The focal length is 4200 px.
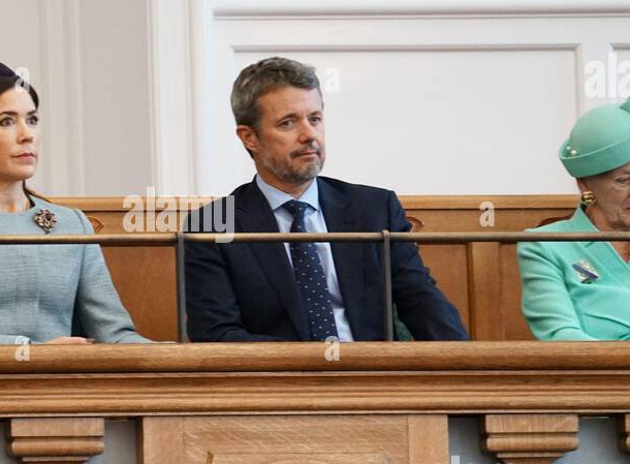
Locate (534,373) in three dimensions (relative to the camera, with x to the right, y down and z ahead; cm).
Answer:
(39, 25, 756)

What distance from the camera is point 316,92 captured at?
28.9 ft

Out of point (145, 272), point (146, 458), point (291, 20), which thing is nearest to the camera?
point (146, 458)

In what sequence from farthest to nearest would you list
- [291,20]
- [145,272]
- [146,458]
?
[291,20] → [145,272] → [146,458]

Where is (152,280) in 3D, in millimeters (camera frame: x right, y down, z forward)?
(-381, 114, 9836)

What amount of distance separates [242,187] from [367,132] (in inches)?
159

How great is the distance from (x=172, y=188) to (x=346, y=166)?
0.94m

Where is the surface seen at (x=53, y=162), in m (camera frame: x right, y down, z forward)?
(-0.81, -0.21, 12.94)

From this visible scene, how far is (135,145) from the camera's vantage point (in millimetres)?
12421

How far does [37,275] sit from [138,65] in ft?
14.6

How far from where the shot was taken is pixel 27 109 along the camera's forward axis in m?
8.51

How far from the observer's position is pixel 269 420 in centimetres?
747

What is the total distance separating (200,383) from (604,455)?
0.76m

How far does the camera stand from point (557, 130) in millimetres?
12924

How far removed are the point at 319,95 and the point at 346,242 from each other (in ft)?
3.05

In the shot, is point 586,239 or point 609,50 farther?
point 609,50

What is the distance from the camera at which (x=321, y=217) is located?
8.76 metres

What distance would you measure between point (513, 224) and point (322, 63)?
8.15 feet

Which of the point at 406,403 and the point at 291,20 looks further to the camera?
the point at 291,20

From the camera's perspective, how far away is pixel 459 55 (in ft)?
42.5

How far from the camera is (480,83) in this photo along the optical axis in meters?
12.9

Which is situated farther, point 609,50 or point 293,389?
point 609,50

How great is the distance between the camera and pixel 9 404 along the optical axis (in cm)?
734
